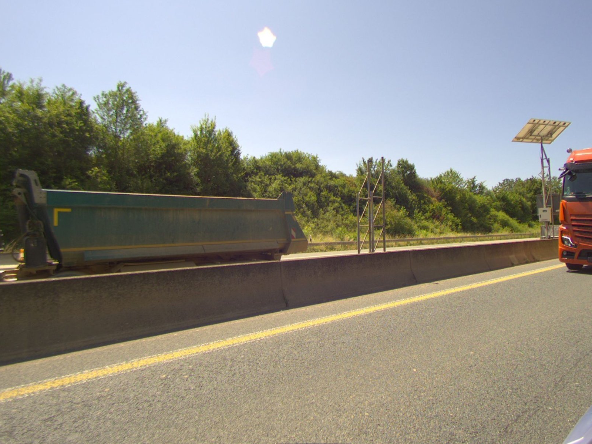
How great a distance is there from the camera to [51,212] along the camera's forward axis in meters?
6.85

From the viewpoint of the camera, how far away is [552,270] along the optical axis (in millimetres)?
10718

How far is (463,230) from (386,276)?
51.3 metres

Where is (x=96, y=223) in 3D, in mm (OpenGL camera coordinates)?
(-3827, -21, -7268)

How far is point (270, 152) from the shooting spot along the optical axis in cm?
4432

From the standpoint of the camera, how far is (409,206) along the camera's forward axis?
5199 centimetres

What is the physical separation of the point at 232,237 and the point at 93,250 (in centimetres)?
299

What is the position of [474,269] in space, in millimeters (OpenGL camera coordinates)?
(5306, -1371, -10666)

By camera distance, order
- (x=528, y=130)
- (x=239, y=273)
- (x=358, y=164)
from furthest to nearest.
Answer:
1. (x=358, y=164)
2. (x=528, y=130)
3. (x=239, y=273)

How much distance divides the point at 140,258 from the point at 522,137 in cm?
1948

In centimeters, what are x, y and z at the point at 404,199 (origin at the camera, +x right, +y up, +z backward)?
(1593, 322, -5293)

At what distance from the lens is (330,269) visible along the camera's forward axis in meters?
7.40

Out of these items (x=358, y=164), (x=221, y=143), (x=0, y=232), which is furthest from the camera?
(x=358, y=164)

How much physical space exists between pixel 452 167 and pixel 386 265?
58.9 m

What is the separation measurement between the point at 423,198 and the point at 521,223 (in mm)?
25460

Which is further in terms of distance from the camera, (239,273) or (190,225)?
(190,225)

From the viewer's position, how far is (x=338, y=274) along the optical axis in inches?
295

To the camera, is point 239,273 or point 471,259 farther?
point 471,259

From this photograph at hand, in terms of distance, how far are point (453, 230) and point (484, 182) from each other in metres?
24.0

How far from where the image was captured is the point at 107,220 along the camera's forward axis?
7.40 m

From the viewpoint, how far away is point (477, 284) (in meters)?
8.50

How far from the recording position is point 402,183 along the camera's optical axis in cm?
5295

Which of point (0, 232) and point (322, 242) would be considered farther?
point (322, 242)
